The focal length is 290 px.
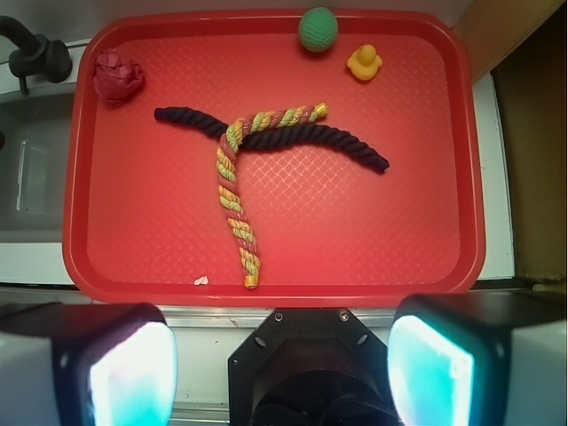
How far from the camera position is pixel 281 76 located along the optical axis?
304 millimetres

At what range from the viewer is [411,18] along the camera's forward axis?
295 millimetres

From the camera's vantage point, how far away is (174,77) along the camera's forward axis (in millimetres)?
306

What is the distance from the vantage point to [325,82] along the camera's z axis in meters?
0.303

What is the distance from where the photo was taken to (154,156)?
0.298 meters

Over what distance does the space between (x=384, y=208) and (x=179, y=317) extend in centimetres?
23.0

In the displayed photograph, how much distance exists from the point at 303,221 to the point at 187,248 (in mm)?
118

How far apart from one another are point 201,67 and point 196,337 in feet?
0.914

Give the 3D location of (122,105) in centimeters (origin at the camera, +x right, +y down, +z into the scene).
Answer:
(-15.7, -12.0, 30.5)

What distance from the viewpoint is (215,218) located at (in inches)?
11.46

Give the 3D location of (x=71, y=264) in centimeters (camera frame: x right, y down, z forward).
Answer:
(-19.5, 4.6, 27.8)

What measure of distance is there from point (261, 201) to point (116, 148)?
161 mm

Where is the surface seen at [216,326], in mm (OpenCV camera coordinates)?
(-53, 107, 284)

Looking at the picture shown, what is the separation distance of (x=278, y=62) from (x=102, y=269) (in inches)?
11.04

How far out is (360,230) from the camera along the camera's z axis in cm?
28.9

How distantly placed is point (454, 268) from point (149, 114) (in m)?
0.350

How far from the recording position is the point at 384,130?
0.298 metres

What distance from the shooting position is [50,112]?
0.310 metres
